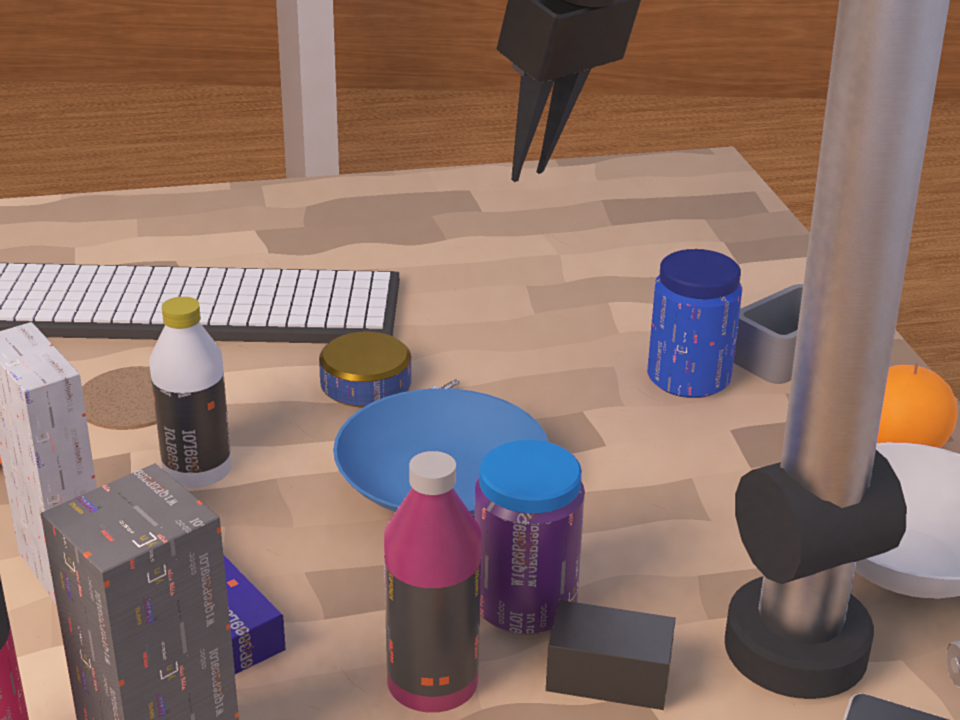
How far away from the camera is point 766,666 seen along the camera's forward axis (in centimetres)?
102.9

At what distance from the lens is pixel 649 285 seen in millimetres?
1550

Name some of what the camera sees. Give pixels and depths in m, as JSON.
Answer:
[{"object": "jar", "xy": [694, 323], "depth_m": 1.318}, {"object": "bottle", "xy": [432, 591], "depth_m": 0.962}]

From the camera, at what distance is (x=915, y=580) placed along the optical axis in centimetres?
107.5

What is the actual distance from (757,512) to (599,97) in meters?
3.484

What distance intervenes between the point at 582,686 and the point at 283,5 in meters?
2.531

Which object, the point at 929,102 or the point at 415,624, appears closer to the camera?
the point at 929,102

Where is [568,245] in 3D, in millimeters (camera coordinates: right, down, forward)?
(98, -126, 1625)

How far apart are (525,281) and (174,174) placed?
97.89 inches

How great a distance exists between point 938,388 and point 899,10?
522mm

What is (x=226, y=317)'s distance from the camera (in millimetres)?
1444

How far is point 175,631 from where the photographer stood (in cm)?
86.7

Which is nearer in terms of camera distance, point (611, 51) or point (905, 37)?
point (905, 37)

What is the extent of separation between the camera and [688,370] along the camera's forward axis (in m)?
1.344

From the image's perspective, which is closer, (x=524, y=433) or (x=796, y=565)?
(x=796, y=565)

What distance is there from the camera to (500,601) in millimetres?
1072

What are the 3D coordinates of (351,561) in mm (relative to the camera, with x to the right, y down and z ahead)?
(-101, 158, 1157)

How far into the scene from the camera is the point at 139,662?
85.7cm
